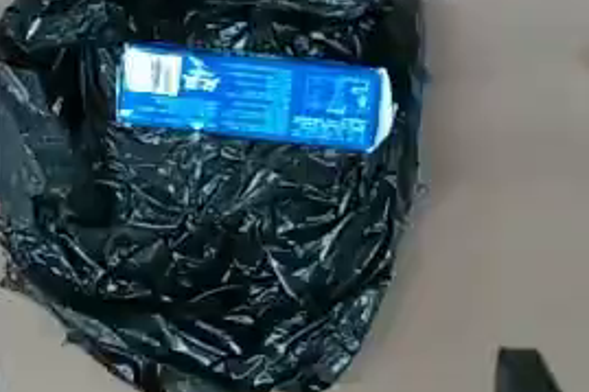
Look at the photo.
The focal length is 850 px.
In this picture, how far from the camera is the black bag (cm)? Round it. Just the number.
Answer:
65
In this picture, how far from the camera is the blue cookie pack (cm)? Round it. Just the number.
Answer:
57
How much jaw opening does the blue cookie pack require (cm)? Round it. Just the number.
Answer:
6
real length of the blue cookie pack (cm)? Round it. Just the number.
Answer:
19
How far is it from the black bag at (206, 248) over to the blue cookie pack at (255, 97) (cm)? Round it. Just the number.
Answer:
15
